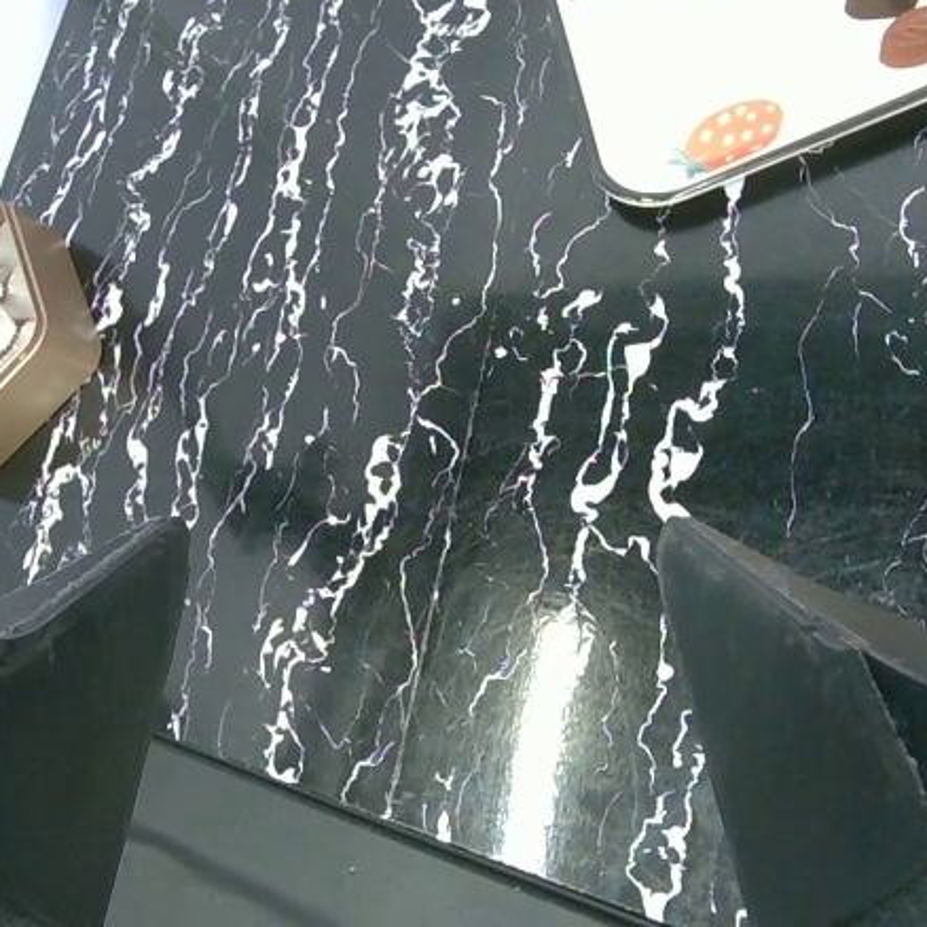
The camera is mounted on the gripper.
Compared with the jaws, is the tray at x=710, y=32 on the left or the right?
Right.
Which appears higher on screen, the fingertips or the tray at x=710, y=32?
The tray at x=710, y=32.
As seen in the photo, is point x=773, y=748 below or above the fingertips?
Below.
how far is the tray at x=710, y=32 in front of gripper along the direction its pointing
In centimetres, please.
Around 38.6 centimetres.
